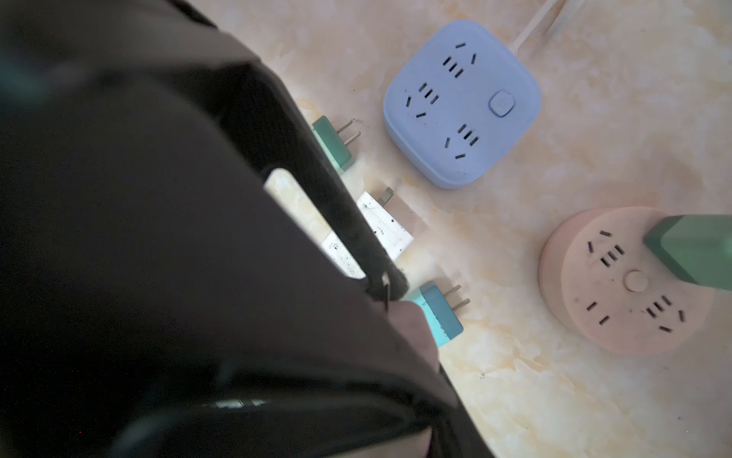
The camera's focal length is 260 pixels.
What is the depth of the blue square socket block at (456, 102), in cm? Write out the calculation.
Real size: about 9.7 cm
Edge pixels: (412, 58), (506, 152)
Size in the image = sqrt((506 - 412)^2 + (152 - 58)^2) = 133 px
Distance from the camera = focal length * real size / size in the image = 260 * 9.7 / 133 = 19.0 cm
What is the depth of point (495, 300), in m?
0.221
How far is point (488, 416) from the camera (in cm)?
22.3
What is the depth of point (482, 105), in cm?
19.0
